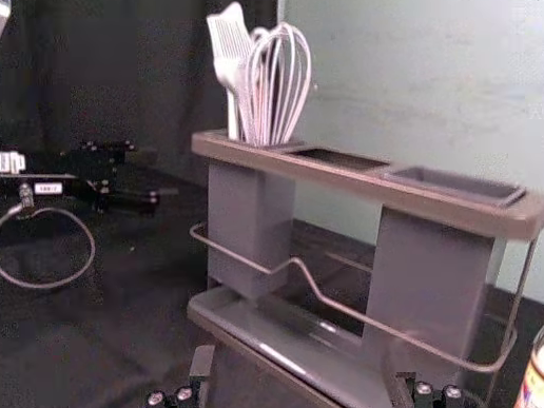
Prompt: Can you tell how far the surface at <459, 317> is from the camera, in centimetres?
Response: 21.4 centimetres.

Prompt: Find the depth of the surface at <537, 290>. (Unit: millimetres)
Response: 706 millimetres.

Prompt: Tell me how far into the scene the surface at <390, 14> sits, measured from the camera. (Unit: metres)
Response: 0.772 metres.

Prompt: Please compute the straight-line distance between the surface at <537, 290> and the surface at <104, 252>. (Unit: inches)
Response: 27.3 inches.

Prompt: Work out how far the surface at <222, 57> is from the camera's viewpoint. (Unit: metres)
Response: 0.296 metres.

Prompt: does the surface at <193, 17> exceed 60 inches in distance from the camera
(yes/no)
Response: No.

